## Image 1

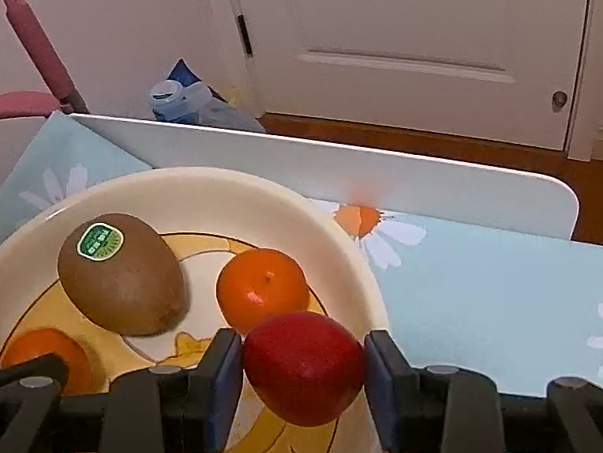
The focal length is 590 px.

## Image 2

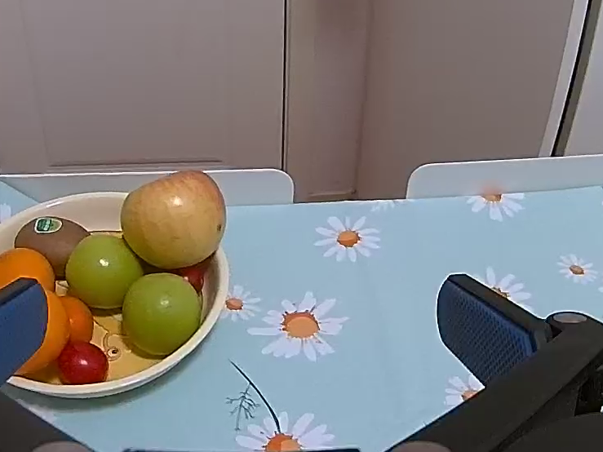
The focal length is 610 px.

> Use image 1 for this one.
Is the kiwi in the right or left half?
left
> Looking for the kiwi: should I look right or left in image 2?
left
